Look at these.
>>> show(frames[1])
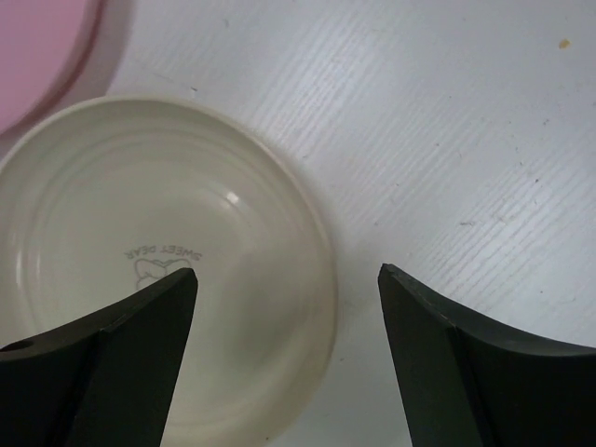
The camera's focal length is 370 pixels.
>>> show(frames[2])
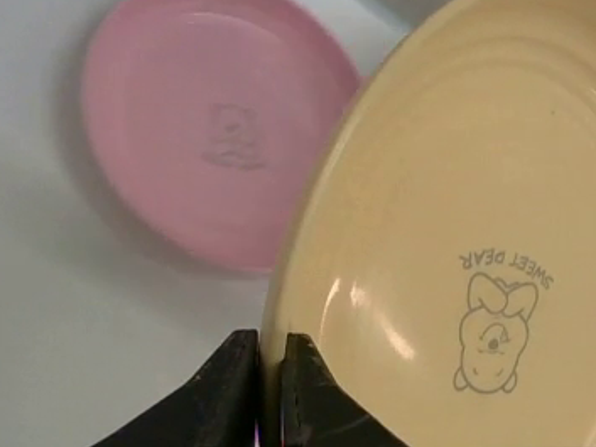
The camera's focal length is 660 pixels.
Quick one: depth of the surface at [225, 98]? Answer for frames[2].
The photo places the surface at [225, 98] at a depth of 435 millimeters.
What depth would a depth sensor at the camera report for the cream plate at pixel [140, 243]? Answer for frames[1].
From the lens, the cream plate at pixel [140, 243] is about 207 millimeters away.
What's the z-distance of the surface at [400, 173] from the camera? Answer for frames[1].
Relative to the camera, the surface at [400, 173] sits at a depth of 184 millimeters.
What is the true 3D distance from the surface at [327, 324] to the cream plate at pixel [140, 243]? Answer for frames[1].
Straight-line distance, the surface at [327, 324] to the cream plate at pixel [140, 243]: 114 millimeters.
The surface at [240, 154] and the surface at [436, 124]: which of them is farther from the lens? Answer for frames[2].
Comparing the surface at [240, 154] with the surface at [436, 124], the object at greater depth is the surface at [240, 154].
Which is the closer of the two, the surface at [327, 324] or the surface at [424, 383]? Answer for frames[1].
The nearer to the camera, of the surface at [327, 324] and the surface at [424, 383], is the surface at [424, 383].
